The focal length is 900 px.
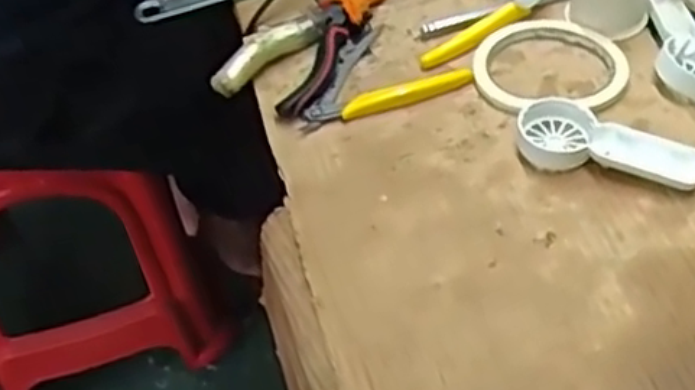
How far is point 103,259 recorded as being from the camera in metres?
1.26

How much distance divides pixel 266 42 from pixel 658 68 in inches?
10.28

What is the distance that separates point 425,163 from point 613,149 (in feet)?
0.38

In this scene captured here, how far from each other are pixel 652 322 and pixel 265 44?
1.023 ft

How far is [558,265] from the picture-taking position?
19.60 inches

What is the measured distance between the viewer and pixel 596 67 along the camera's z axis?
583 millimetres

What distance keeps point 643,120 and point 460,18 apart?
15.1cm

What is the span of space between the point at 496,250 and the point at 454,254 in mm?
24

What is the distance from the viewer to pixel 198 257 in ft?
4.09

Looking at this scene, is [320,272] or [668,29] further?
[668,29]

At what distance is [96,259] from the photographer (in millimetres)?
1264

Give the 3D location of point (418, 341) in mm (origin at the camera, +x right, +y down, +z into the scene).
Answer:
(38, 77, 474)

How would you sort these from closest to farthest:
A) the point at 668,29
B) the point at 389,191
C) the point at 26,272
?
the point at 389,191
the point at 668,29
the point at 26,272

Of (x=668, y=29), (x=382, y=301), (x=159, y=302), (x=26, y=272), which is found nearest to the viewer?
(x=382, y=301)

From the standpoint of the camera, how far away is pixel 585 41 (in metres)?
0.60

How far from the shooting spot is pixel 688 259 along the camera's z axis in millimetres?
485

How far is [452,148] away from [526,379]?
0.537ft

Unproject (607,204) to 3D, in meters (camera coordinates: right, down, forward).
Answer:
(0.153, 0.006, 0.519)

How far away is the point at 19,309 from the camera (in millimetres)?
1294

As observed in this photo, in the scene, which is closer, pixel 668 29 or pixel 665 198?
pixel 665 198

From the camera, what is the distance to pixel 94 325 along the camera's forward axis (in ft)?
3.74

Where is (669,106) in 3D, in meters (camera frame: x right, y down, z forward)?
(0.205, -0.056, 0.557)

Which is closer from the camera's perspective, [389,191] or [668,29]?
[389,191]
